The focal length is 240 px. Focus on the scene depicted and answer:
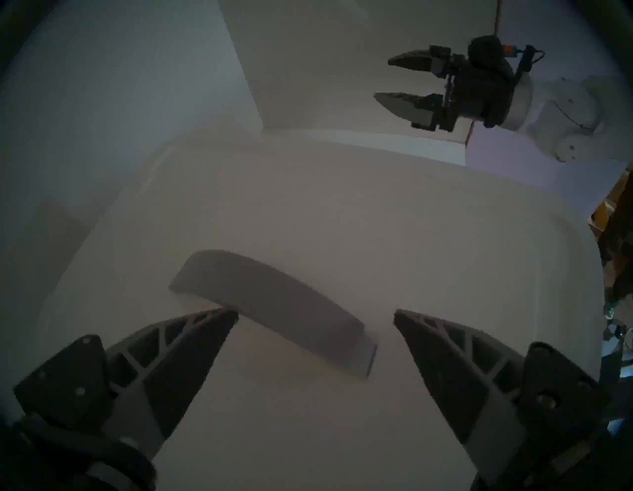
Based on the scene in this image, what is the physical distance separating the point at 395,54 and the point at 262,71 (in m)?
0.299

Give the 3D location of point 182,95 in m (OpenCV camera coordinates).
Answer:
(-0.244, -0.274, 0.399)

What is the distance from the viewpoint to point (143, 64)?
30.8 centimetres

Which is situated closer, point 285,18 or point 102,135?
point 102,135

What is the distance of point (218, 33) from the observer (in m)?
0.422

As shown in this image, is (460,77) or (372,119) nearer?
(460,77)

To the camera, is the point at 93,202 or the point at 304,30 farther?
the point at 304,30

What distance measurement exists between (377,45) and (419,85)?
0.114m

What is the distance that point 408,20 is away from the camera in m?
0.342

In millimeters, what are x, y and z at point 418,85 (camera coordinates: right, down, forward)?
(207, -319, 441)

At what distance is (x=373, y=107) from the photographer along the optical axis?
51.9 cm

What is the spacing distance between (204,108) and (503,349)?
57.4 centimetres

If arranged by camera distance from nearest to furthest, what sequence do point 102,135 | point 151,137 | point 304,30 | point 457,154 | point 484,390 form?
point 484,390 → point 102,135 → point 151,137 → point 304,30 → point 457,154

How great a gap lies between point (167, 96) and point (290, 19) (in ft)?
0.909

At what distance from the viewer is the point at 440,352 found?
0.077 m

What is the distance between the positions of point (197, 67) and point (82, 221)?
34.7cm

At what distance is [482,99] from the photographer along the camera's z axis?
0.835 ft

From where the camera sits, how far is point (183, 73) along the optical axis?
0.385 meters

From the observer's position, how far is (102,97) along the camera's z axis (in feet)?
0.879

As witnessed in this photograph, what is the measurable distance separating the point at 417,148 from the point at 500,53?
0.298m

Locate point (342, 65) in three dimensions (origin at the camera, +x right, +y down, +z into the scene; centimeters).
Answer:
(5.7, -36.7, 45.7)

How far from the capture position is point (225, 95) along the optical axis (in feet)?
1.640

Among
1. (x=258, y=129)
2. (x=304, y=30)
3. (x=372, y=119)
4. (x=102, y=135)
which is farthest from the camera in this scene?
(x=258, y=129)
